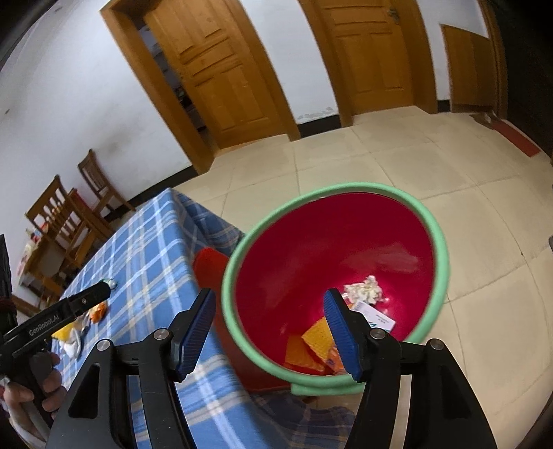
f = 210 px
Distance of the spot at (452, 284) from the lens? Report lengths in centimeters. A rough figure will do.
54 centimeters
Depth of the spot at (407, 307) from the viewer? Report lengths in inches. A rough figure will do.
12 inches
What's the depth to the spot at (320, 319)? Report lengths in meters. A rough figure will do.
0.38 meters
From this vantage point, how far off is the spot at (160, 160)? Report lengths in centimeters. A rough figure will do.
173 centimeters
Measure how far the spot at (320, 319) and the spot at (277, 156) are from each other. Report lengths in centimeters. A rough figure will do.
137 centimeters
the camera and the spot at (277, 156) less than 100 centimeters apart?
Nope
